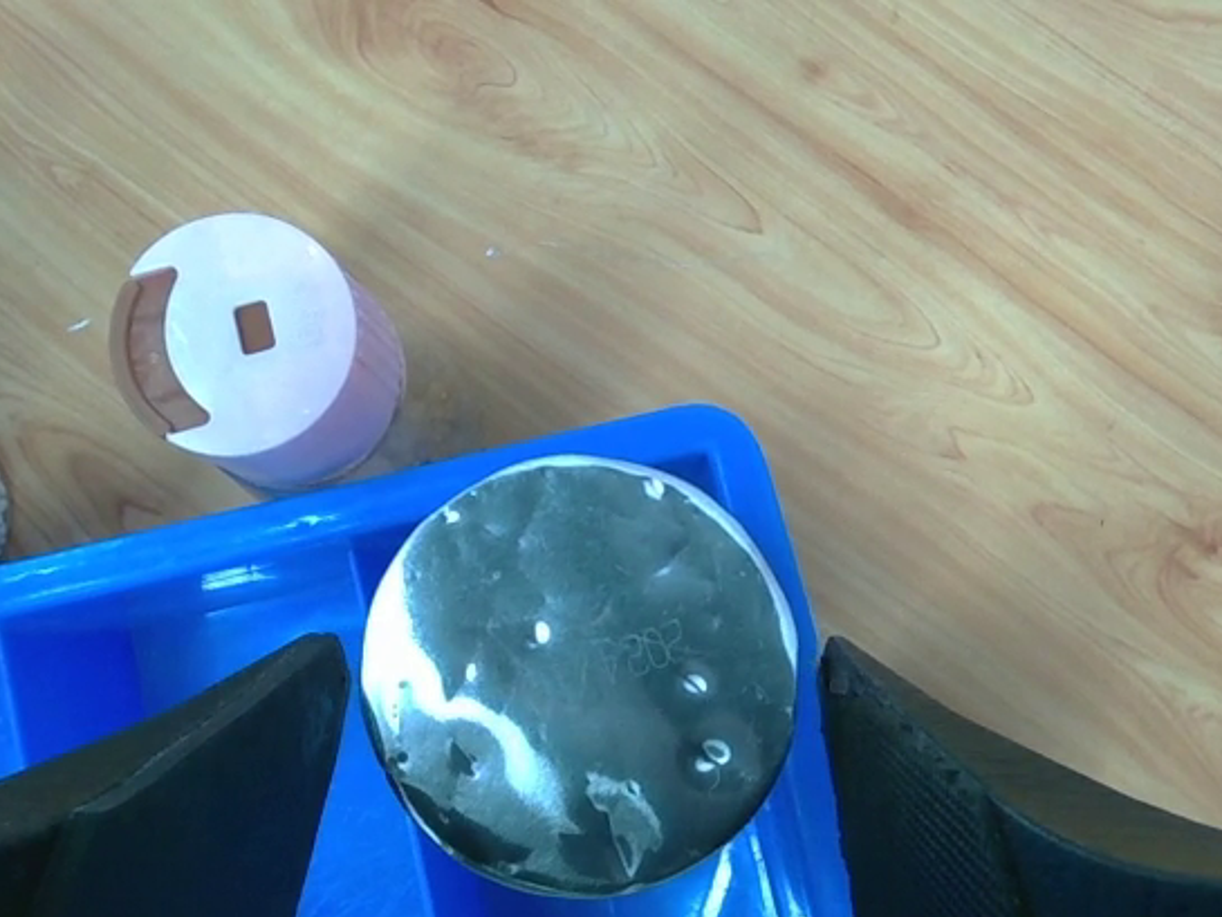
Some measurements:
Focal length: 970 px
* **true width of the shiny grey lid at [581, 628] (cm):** 5.2
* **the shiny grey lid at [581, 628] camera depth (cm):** 11.7
